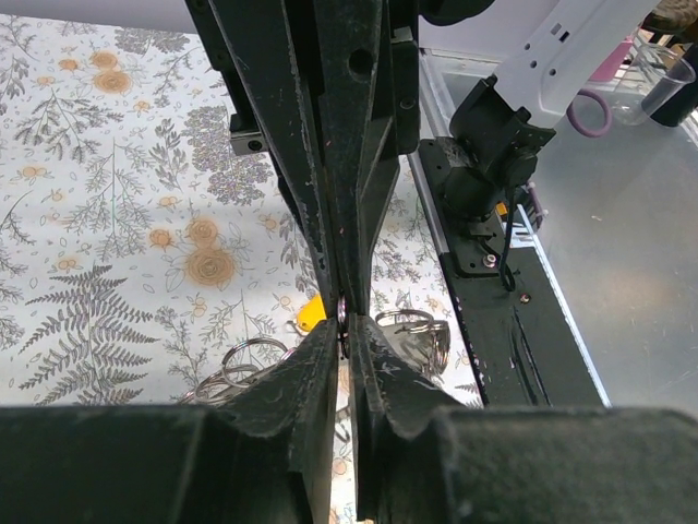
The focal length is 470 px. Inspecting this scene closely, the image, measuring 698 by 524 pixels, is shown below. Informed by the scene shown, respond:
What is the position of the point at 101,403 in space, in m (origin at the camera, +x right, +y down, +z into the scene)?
(-0.188, 0.107, 0.353)

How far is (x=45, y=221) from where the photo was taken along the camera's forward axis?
0.427 metres

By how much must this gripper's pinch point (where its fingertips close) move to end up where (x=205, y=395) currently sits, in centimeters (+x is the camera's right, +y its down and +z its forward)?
(-11.3, 8.7, 22.4)

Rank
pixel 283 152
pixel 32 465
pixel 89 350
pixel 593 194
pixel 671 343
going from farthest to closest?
1. pixel 593 194
2. pixel 671 343
3. pixel 89 350
4. pixel 283 152
5. pixel 32 465

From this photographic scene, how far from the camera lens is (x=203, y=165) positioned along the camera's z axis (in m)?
0.504

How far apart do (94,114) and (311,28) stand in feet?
1.550

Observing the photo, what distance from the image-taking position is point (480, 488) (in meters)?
0.034

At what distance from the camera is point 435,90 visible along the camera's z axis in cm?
67.1

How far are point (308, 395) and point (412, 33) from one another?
0.444ft

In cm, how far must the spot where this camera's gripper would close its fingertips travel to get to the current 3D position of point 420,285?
33.9

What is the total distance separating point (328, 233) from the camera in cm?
14.4

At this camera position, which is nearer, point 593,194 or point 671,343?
point 671,343

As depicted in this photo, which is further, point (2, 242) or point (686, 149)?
point (686, 149)

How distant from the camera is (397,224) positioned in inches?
20.39

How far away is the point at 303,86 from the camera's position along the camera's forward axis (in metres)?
0.137

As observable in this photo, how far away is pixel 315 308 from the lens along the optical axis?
43.6 cm

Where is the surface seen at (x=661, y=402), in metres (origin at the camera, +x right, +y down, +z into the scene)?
(0.311, 0.140, 0.461)

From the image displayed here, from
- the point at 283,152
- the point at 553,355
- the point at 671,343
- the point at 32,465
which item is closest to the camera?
the point at 32,465

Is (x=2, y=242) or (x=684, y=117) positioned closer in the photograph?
(x=2, y=242)

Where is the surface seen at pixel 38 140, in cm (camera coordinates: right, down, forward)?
(-31.7, -12.4, 47.5)

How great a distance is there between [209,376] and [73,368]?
104 millimetres

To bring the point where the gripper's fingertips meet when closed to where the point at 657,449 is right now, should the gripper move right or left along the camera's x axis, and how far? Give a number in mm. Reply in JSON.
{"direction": "right", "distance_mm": 23}

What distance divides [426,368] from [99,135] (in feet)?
1.356

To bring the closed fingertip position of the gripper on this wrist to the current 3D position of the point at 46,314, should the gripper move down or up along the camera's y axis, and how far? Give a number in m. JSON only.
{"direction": "down", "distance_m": 0.023}

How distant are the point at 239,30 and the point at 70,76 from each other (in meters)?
0.517

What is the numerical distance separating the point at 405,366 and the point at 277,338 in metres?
0.327

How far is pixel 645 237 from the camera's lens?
59.4 centimetres
